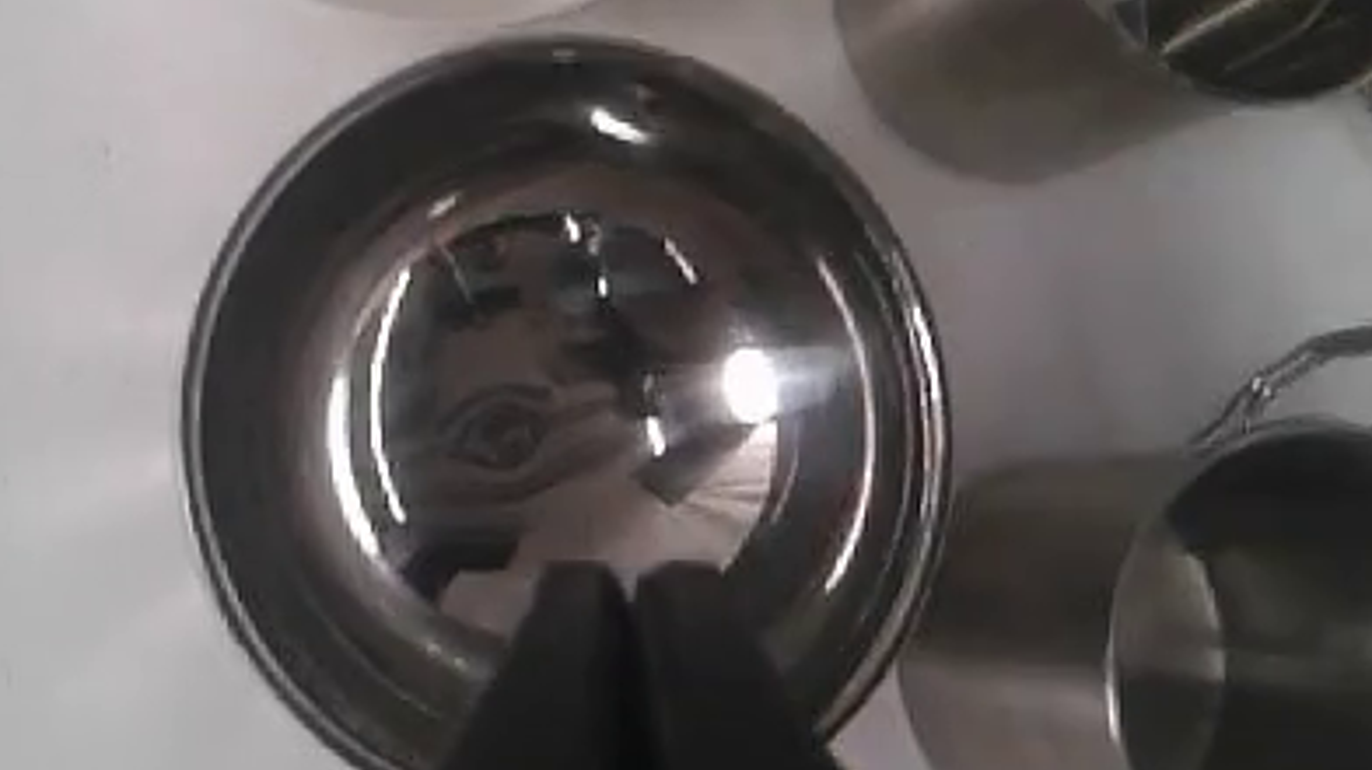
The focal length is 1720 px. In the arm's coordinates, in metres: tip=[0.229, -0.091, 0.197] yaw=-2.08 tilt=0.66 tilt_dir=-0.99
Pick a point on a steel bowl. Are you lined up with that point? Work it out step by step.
Steel bowl: pixel (558, 379)
Going straight down, the gripper lands at: (308, 652)
Gap right in the picture: about 0.040 m
Gap up in the picture: about 0.041 m
Picture right, in the arm's axes = (cos(yaw), sin(yaw)) = (cos(-2.08), sin(-2.08)) = (-0.487, -0.873)
Picture up, in the arm's axes = (-sin(yaw), cos(yaw)) = (0.873, -0.487)
Move = gap right * picture right + gap up * picture up = 0.040 * (-0.487, -0.873) + 0.041 * (0.873, -0.487) = (0.016, -0.055) m
New position = tip + move = (0.229, -0.091) + (0.016, -0.055) = (0.245, -0.146) m
Length of the move = sqrt(0.016^2 + (-0.055)^2) = 0.057 m
Lined up (within 0.02 m)? 0.057 >= 0.02, so no
